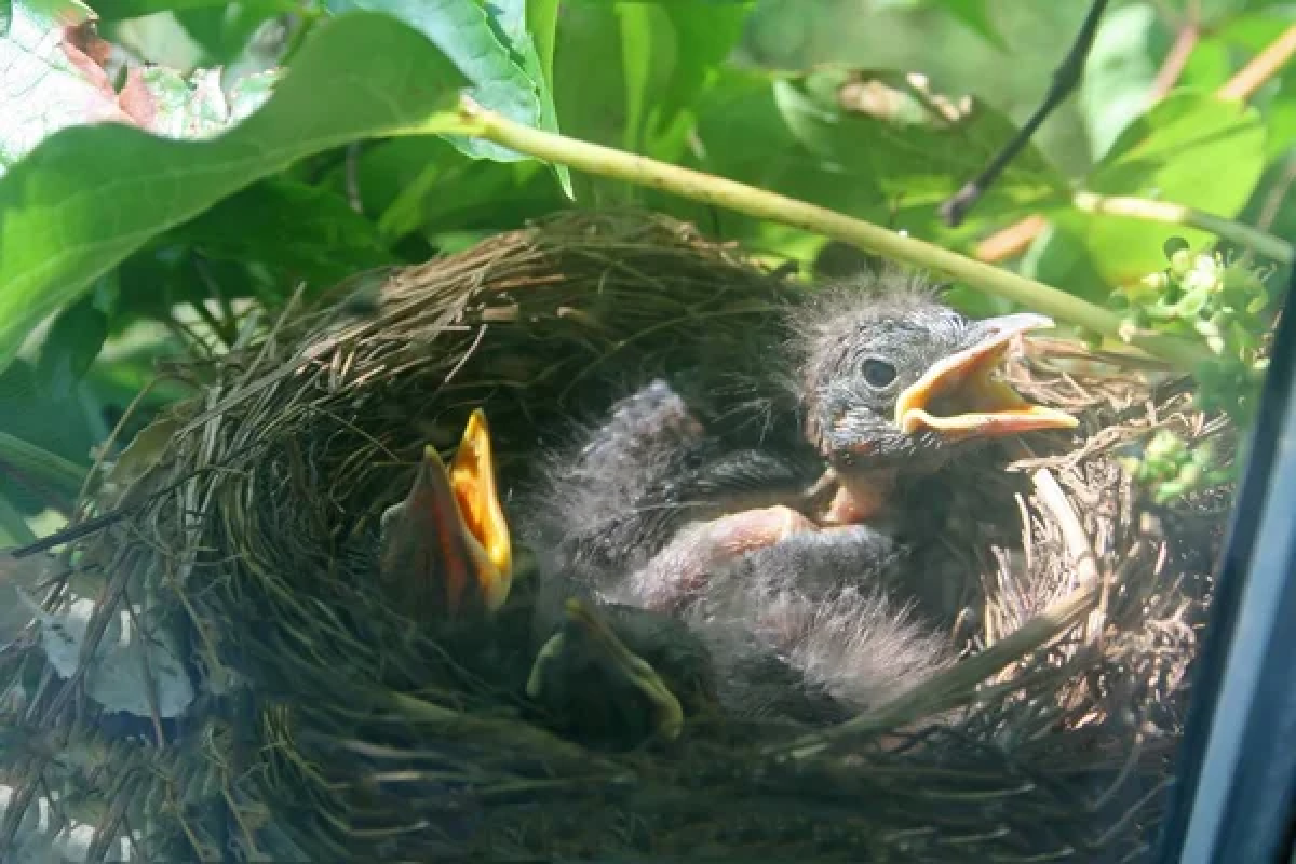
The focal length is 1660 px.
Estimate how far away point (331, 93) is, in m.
0.192
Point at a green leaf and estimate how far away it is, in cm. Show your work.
Pixel: (908, 137)
Edge pixels: (774, 91), (1063, 186)
Size in pixels = √((1063 - 774)² + (186 - 91)²) = 304 px
Actual size ≈ 4.3 cm
Depth = focal length · actual size / size in pixels = 1660 · 4.3 / 304 = 23.5 cm
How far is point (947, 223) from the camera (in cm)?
23.5
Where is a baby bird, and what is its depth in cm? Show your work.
Pixel: (791, 502)
Edge pixels: (649, 610), (1037, 316)
Size in pixels = √((1037 - 649)² + (610 - 316)²) = 487 px
Actual size ≈ 7.1 cm
Depth = focal length · actual size / size in pixels = 1660 · 7.1 / 487 = 24.2 cm
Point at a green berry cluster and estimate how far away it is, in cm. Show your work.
Pixel: (1219, 379)
Edge pixels: (1182, 495), (1215, 251)
Size in pixels = √((1215 - 1182)² + (495 - 251)²) = 246 px
Actual size ≈ 3.0 cm
Depth = focal length · actual size / size in pixels = 1660 · 3.0 / 246 = 20.2 cm
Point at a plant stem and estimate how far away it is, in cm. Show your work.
Pixel: (802, 221)
Edge pixels: (407, 130), (1204, 351)
Size in pixels = √((1204 - 407)² + (351 - 130)²) = 827 px
Actual size ≈ 11.2 cm
Depth = focal length · actual size / size in pixels = 1660 · 11.2 / 827 = 22.5 cm
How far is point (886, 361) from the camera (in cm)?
24.3
